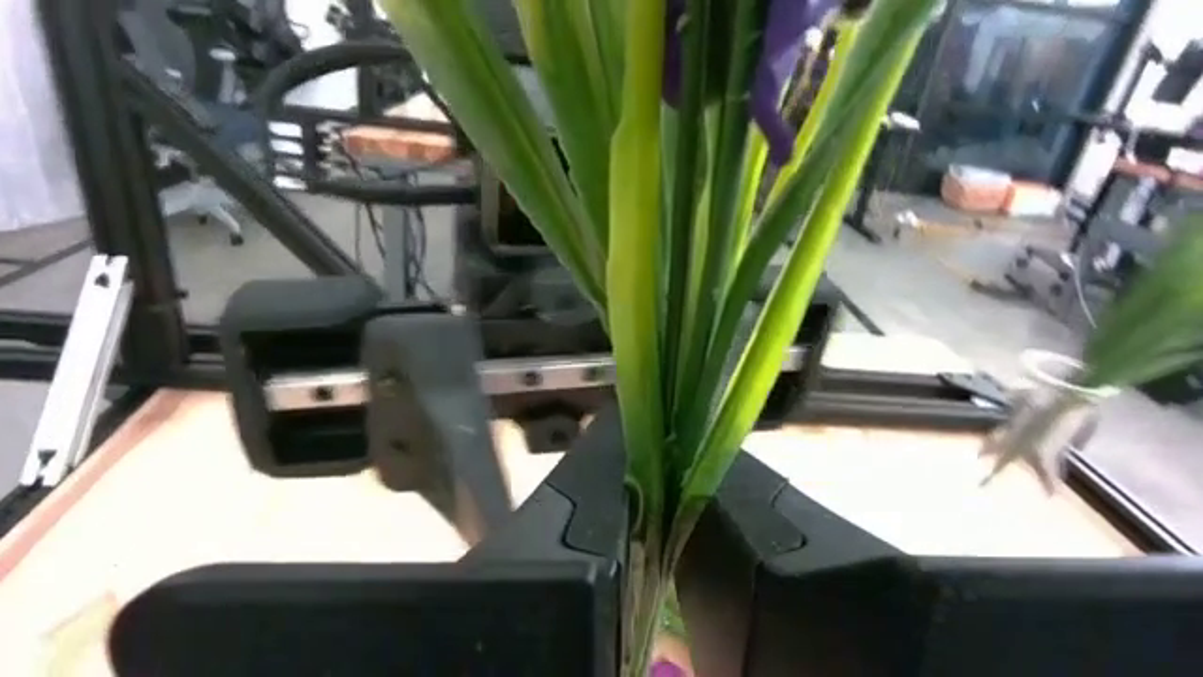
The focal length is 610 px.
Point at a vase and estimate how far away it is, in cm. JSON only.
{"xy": [1046, 431], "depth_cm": 35.6}
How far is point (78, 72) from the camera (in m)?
0.373
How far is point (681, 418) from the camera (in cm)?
8.1
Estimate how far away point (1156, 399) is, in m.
2.582
